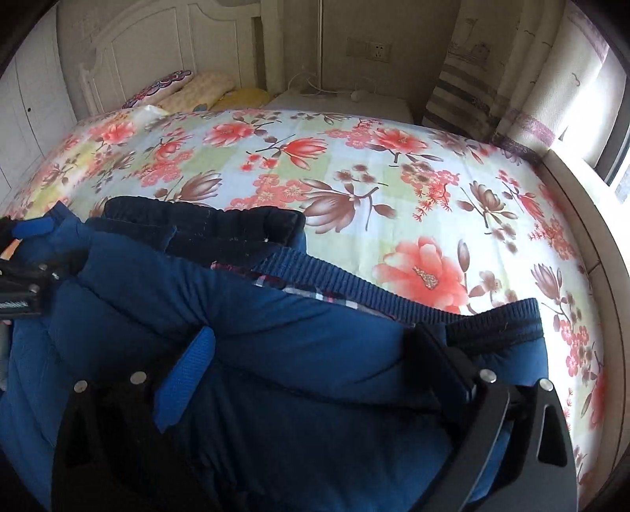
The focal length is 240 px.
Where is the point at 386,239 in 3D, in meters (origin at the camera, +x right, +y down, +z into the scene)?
(0.057, -0.016, 0.185)

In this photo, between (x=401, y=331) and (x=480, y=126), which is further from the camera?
(x=480, y=126)

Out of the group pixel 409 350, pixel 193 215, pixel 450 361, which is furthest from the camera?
pixel 193 215

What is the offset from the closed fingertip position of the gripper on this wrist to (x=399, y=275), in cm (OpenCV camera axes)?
(5.9, -2.5, 3.8)

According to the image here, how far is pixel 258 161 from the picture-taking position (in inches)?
9.71

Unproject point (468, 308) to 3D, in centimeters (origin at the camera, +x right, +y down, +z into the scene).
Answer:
(11.3, 3.6, 15.1)

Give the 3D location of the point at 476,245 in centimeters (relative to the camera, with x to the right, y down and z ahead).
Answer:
(14.6, -1.2, 18.4)

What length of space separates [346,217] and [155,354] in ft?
0.557

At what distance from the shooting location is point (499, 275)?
166mm

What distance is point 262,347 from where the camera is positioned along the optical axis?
10.6cm

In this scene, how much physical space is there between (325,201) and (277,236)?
2.92 inches

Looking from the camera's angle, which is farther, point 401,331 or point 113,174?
point 113,174

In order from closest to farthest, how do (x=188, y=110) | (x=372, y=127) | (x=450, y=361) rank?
(x=450, y=361), (x=372, y=127), (x=188, y=110)

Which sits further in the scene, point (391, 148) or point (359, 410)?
point (391, 148)

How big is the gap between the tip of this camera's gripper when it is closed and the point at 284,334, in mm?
26

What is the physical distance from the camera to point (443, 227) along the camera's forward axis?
7.68 inches

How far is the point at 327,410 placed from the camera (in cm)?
9.4

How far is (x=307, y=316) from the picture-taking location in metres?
0.111

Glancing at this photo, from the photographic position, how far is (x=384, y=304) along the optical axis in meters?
0.123

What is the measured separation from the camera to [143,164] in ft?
0.858

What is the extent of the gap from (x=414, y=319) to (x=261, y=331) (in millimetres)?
78

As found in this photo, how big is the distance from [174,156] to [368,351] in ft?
1.054

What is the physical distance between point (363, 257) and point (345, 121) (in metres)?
0.241

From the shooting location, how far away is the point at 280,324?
11.0 centimetres

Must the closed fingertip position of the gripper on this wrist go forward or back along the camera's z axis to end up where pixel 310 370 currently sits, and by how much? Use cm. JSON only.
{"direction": "back", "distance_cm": 2.9}

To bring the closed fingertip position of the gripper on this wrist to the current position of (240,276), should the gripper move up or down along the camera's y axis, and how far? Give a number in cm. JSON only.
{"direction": "up", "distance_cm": 2.8}

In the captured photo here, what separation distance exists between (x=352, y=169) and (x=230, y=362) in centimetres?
21.1
